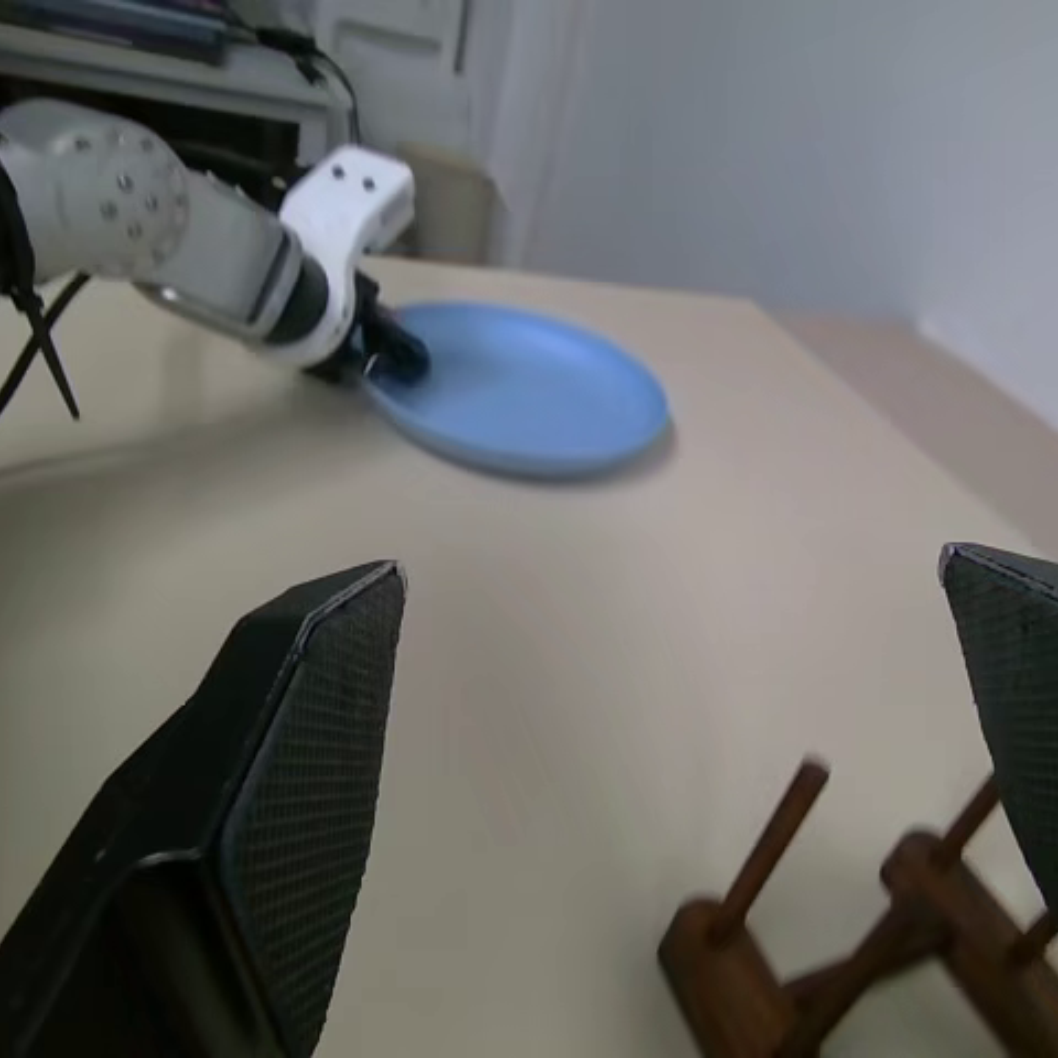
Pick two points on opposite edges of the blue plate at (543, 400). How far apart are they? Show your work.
Real size ~ 14.4 cm
Edges: (431, 372), (662, 430)
Size in pixels = sqrt((662 - 431)**2 + (430 - 372)**2) = 238 px
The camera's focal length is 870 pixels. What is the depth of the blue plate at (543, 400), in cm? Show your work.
Depth = focal length * real size / size in pixels = 870 * 14.4 / 238 = 52.6 cm
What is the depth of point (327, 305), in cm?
42.2
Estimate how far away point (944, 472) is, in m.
0.609
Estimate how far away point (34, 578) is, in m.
0.331
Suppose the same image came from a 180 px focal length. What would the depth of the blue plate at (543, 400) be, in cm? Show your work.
Depth = focal length * real size / size in pixels = 180 * 14.4 / 238 = 10.9 cm
